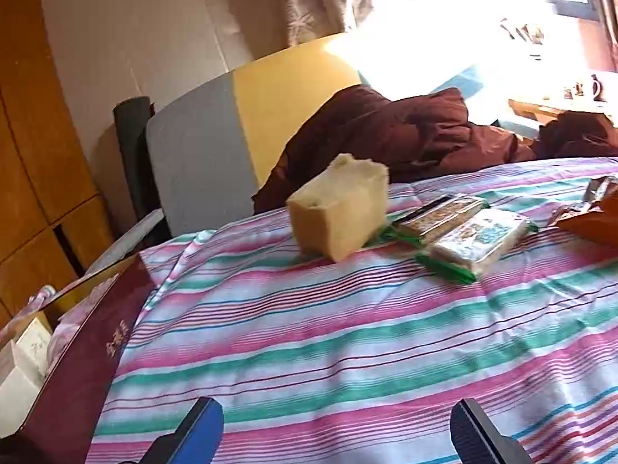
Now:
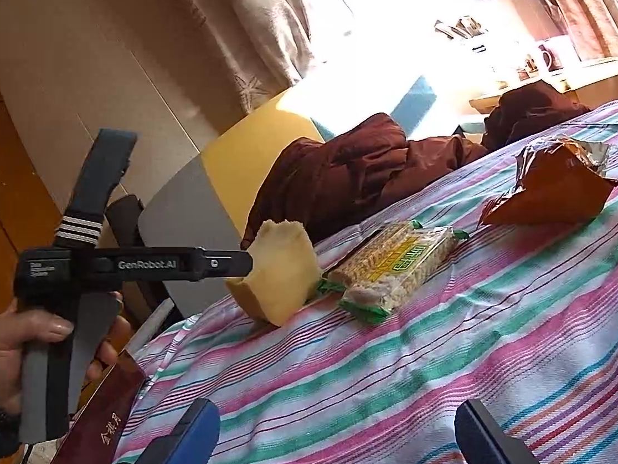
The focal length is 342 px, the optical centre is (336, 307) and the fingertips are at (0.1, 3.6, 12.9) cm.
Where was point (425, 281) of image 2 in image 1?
[501, 258]
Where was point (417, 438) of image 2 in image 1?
[537, 397]
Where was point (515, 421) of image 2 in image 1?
[607, 394]
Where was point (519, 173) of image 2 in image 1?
[592, 193]
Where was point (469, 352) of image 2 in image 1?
[558, 332]
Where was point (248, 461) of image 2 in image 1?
[340, 399]
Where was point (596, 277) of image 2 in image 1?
out of view
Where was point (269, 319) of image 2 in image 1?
[332, 252]
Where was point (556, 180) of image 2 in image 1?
out of view
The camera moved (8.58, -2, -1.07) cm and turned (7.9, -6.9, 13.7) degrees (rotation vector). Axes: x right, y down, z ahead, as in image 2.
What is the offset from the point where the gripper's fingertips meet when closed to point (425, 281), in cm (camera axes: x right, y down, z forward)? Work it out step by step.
Same point in image 1: (501, 258)
Lens distortion: too large to triangulate
Estimated depth ≈ 24.7 cm
Right of the camera ≈ 6.6 cm
Down from the camera ≈ -1.9 cm
From the fingertips = (right, down, depth) - fingertips = (6.6, -1.9, 24.7) - (0.1, 3.6, 12.9) = (6.5, -5.5, 11.8) cm
Between the fingers? no
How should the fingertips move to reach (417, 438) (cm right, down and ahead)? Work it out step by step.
Same point in image 1: (537, 397)
Lens distortion: too large to triangulate
Estimated depth ≈ 13.4 cm
Right of the camera ≈ 3.4 cm
Down from the camera ≈ 5.5 cm
From the fingertips = (right, down, depth) - fingertips = (3.4, 5.5, 13.4) - (0.1, 3.6, 12.9) = (3.3, 1.9, 0.5) cm
Between the fingers? no
